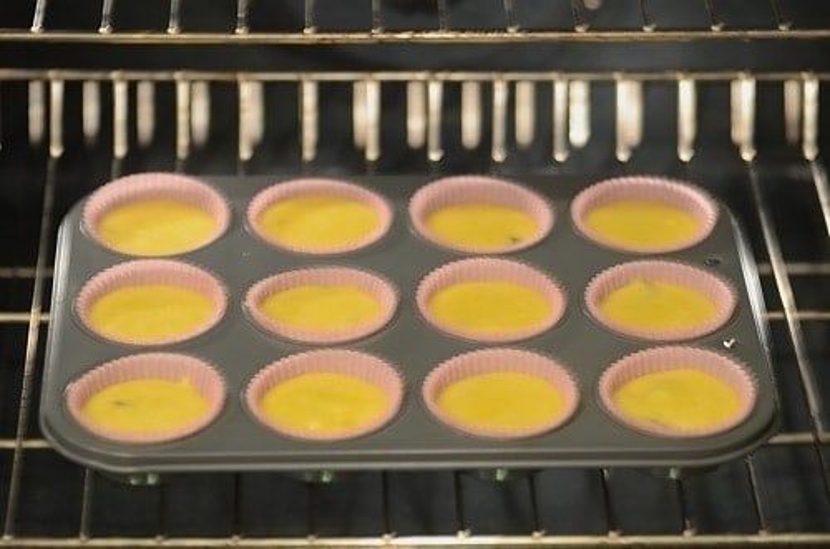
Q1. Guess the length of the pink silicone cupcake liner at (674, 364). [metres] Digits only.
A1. 0.072

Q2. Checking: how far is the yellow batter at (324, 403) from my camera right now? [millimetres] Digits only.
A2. 1242

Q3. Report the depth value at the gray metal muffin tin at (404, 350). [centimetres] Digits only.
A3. 126.0

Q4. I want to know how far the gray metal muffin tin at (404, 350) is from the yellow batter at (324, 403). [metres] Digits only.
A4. 0.047

